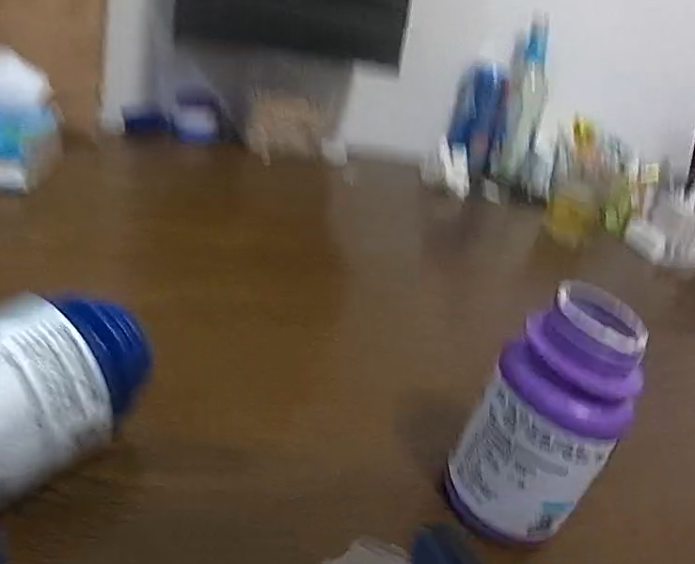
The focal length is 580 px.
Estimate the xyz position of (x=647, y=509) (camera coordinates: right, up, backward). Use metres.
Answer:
(0.173, -0.113, -0.273)

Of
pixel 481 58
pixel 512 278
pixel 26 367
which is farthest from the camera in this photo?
pixel 481 58

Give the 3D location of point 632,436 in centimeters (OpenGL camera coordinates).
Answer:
(18.9, -8.9, -33.4)

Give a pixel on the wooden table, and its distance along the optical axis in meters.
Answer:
(164, 299), 0.328 meters

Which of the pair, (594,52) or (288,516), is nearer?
(288,516)

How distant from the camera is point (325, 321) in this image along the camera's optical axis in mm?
352

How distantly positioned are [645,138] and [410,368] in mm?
909

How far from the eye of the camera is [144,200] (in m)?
0.46

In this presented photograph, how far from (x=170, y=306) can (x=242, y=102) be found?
1.534ft

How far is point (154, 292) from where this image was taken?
33.1 cm

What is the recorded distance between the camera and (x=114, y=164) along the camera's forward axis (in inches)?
21.05

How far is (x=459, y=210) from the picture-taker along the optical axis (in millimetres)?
658

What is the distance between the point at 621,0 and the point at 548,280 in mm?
626

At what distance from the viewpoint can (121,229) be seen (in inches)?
15.74

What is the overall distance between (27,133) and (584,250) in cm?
61.5

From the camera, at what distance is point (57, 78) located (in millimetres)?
555

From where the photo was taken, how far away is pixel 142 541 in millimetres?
179

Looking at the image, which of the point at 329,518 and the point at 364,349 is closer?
the point at 329,518
